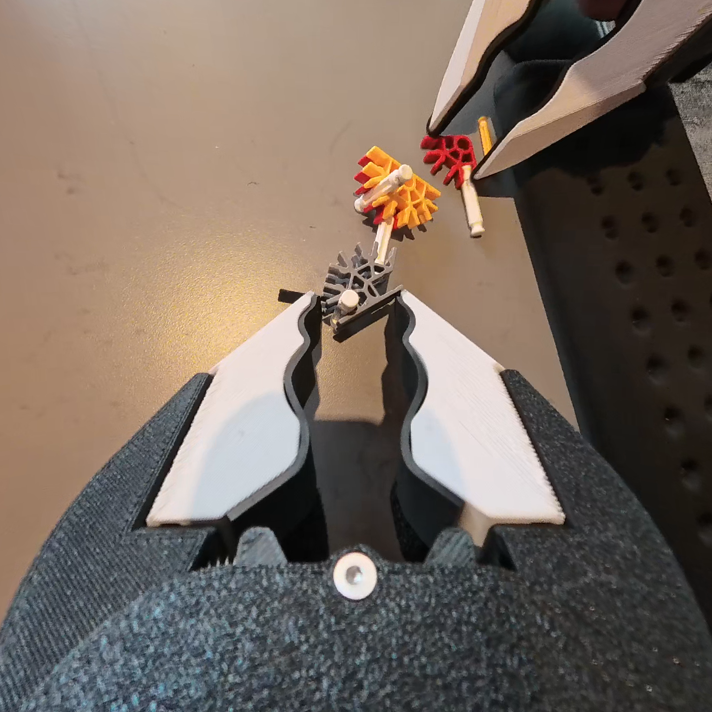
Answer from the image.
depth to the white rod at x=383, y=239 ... 15.3 centimetres.
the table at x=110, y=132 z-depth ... 14.8 centimetres.
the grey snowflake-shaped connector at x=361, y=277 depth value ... 13.6 centimetres.
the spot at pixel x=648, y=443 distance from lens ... 15.5 centimetres.
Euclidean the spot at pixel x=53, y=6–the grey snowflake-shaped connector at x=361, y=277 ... 17.2 centimetres.
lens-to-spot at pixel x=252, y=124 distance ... 15.9 centimetres.
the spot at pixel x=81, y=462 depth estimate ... 13.6 centimetres.
